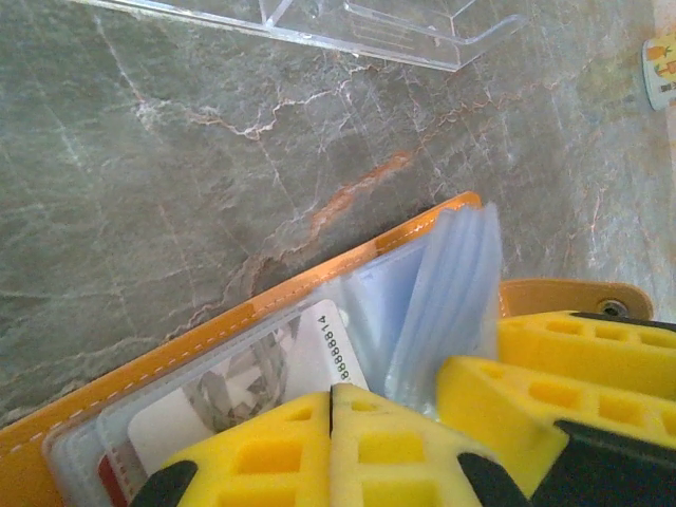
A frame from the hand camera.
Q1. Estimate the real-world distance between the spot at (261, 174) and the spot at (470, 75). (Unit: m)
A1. 0.125m or so.

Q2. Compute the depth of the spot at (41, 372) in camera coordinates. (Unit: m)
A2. The camera is 0.072m from the spot at (41, 372).

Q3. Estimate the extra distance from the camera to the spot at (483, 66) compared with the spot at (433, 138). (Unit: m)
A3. 0.032m, approximately.

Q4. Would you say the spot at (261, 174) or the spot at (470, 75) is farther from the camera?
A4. The spot at (470, 75), it's more distant.

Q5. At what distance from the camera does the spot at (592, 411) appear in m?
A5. It's about 0.088m away.

